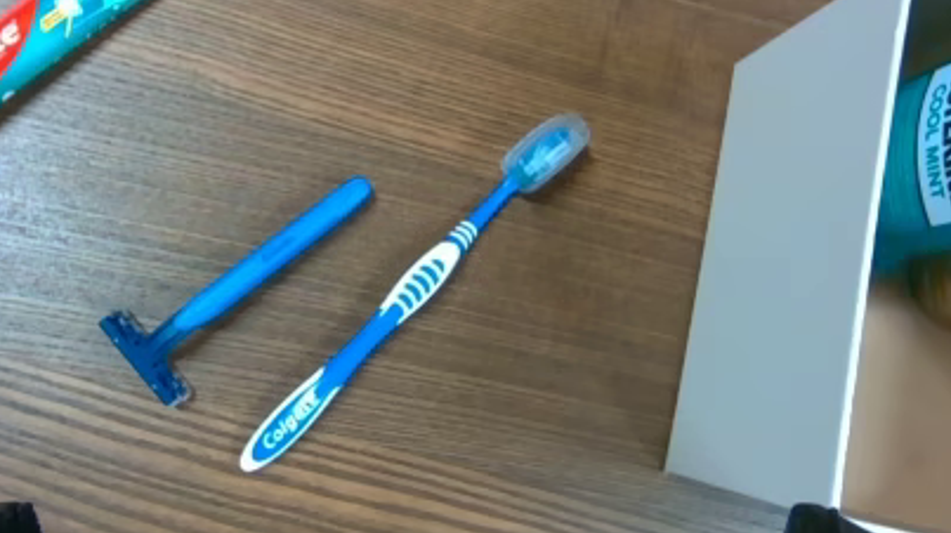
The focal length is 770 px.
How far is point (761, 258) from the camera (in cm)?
28.3
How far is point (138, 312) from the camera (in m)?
0.290
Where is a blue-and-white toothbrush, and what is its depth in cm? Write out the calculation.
Position in the image: (551, 147)
Edges: (241, 460), (580, 116)
Size in pixels = sqrt((580 - 241)**2 + (460 - 116)**2) = 483 px
Real size ~ 18.7 cm
Distance = focal length * real size / size in pixels = 770 * 18.7 / 483 = 29.8 cm
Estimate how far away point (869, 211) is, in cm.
23.0
